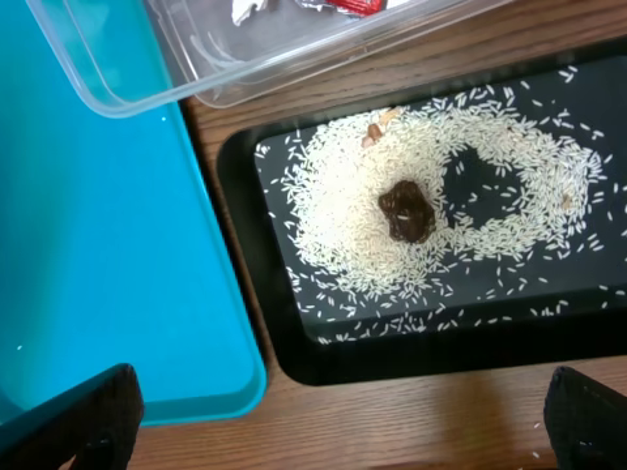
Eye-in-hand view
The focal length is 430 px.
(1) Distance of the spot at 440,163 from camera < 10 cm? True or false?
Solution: False
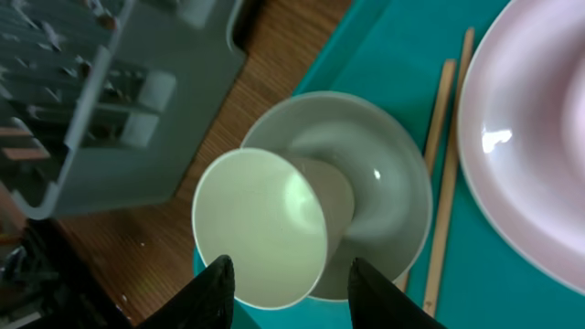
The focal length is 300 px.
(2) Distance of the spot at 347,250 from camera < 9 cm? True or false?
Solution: False
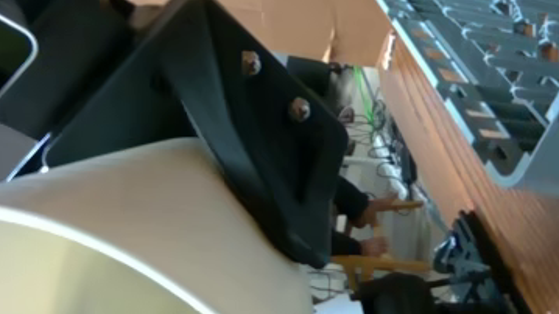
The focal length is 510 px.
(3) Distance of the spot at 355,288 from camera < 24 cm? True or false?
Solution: False
